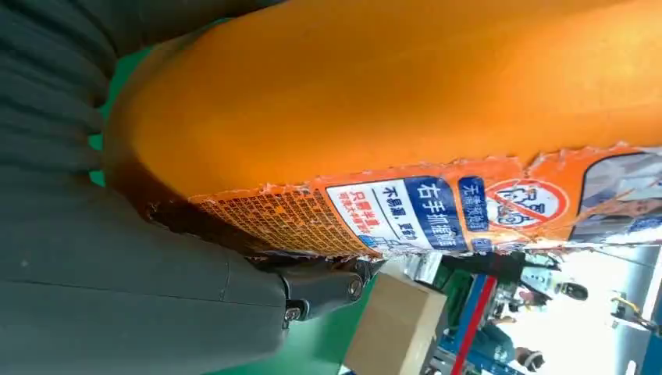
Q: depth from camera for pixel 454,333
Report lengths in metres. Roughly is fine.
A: It's roughly 2.3 m from the lens.
